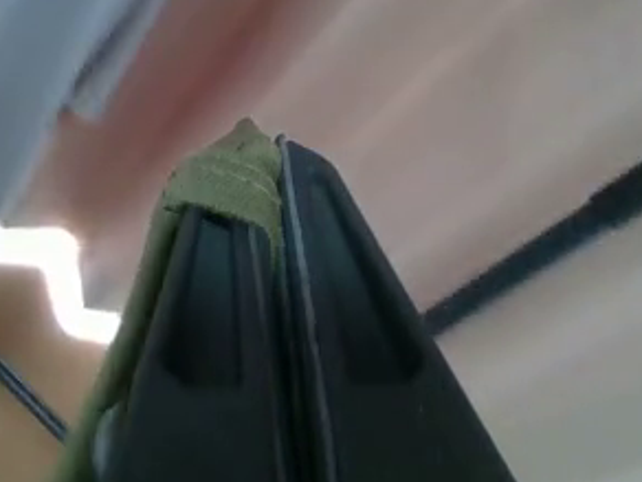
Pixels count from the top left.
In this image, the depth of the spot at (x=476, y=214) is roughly 28.9 in.
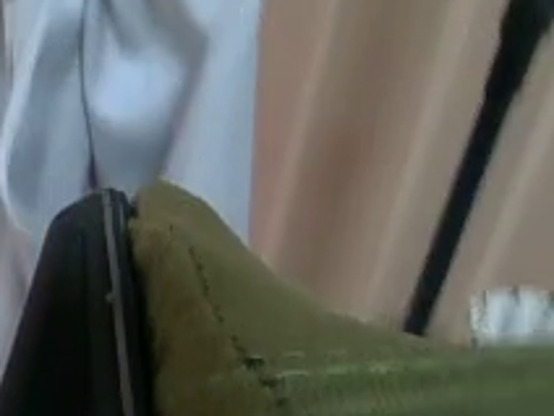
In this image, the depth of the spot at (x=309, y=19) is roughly 31.8 in.
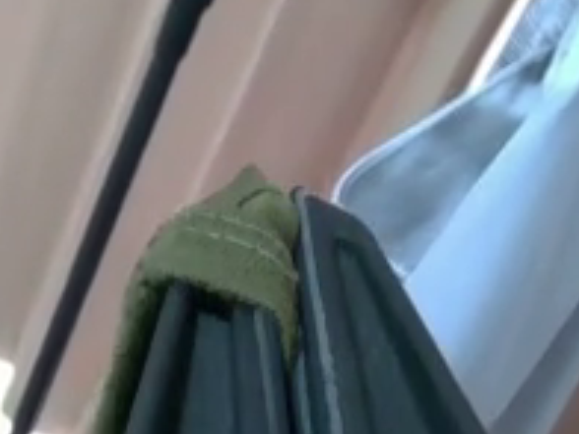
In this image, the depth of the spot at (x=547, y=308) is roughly 16.2 in.
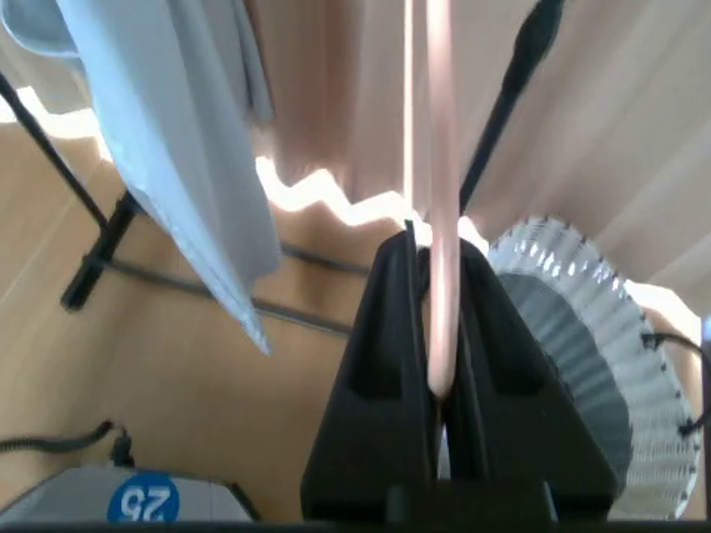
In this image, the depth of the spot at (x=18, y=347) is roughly 40.7 in.
